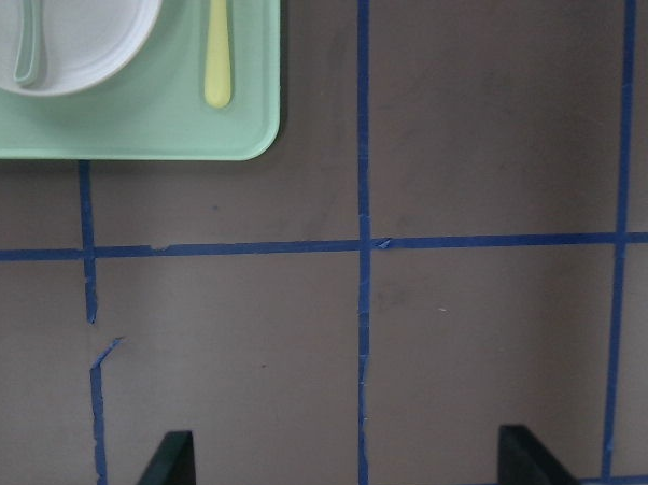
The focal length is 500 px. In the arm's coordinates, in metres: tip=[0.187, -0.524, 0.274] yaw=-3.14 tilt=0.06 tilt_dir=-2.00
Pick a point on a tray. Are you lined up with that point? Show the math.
Tray: pixel (149, 113)
Where the gripper would land: (313, 307)
Gap right in the picture ≈ -0.139 m
Gap up in the picture ≈ 0.173 m
Picture right, in the arm's axes = (cos(yaw), sin(yaw)) = (cos(-3.14), sin(-3.14)) = (-1.000, -0.002)
Picture up, in the arm's axes = (-sin(yaw), cos(yaw)) = (0.002, -1.000)
Move = gap right * picture right + gap up * picture up = -0.139 * (-1.000, -0.002) + 0.173 * (0.002, -1.000) = (0.139, -0.173) m
Target = tip + move = (0.187, -0.524) + (0.139, -0.173) = (0.326, -0.697) m
Distance to move = sqrt(0.139^2 + (-0.173)^2) = 0.222 m
Lined up (within 0.02 m)? 0.222 >= 0.02, so no
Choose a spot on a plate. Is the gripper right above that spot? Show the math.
Plate: pixel (92, 37)
Where the gripper would land: (313, 307)
Gap right in the picture ≈ -0.183 m
Gap up in the picture ≈ 0.236 m
Picture right, in the arm's axes = (cos(yaw), sin(yaw)) = (cos(-3.14), sin(-3.14)) = (-1.000, -0.002)
Picture up, in the arm's axes = (-sin(yaw), cos(yaw)) = (0.002, -1.000)
Move = gap right * picture right + gap up * picture up = -0.183 * (-1.000, -0.002) + 0.236 * (0.002, -1.000) = (0.183, -0.236) m
Target = tip + move = (0.187, -0.524) + (0.183, -0.236) = (0.370, -0.760) m
Distance to move = sqrt(0.183^2 + (-0.236)^2) = 0.299 m
Lined up (within 0.02 m)? 0.299 >= 0.02, so no
